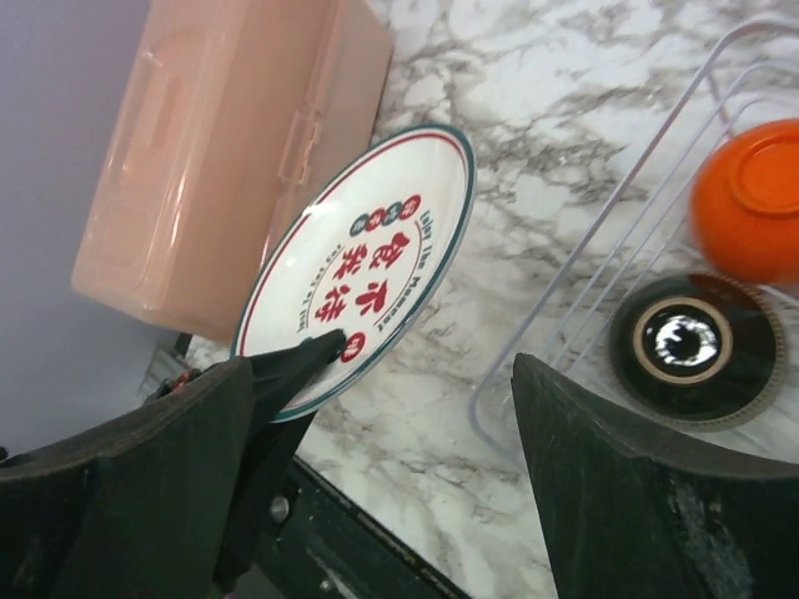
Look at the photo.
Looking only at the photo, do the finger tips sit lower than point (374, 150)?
yes
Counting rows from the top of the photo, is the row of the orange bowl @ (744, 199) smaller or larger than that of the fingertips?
smaller
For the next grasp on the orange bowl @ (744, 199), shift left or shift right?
right
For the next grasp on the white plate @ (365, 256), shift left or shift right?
left
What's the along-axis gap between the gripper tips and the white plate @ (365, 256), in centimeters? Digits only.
12.8
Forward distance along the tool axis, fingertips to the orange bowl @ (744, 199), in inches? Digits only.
6.1
